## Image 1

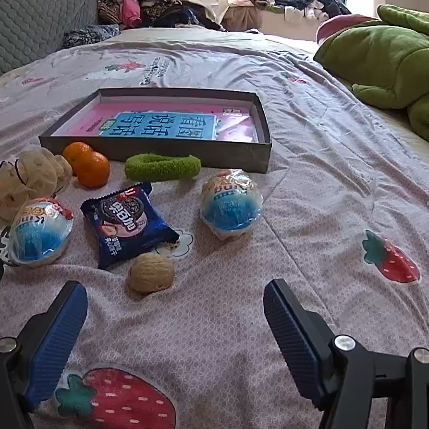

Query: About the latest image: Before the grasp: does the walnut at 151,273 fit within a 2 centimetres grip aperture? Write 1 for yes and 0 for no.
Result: 0
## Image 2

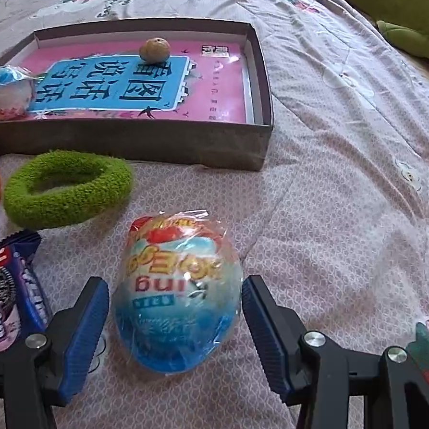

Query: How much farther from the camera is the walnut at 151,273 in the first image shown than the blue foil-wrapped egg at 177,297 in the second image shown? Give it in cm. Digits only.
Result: 10.0
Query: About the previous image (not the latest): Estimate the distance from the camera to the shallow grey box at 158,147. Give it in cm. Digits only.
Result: 34.0
